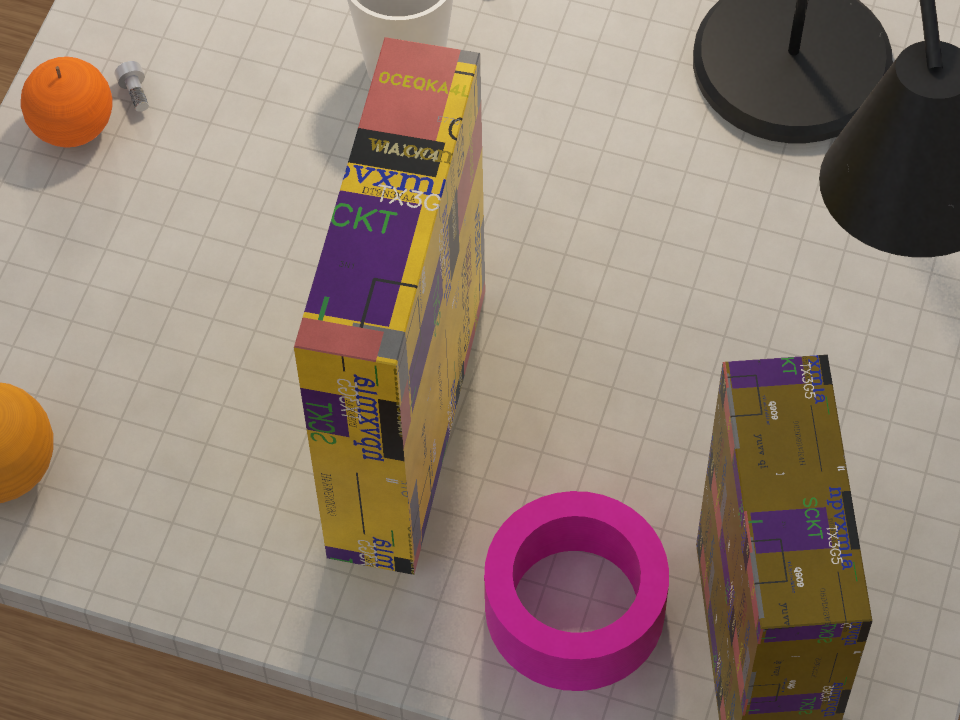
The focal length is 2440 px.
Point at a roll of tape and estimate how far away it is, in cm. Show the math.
Position in the image: (585, 533)
Opposite edges: (576, 491), (576, 690)
Size in the image = 690 - 491 = 199 px
True size ≈ 11.9 cm
Distance = focal length · true size / size in the image = 2440 · 11.9 / 199 = 145.9 cm
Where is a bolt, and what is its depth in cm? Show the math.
Position in the image: (132, 82)
Opposite edges: (124, 62), (143, 110)
Size in the image = √((143 - 124)² + (110 - 62)²) = 52 px
True size ≈ 3.7 cm
Distance = focal length · true size / size in the image = 2440 · 3.7 / 52 = 173.6 cm
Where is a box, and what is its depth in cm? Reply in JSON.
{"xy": [780, 546], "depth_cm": 125.5}
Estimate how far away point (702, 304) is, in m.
1.594
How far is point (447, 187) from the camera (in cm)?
134.4
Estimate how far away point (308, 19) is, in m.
1.715
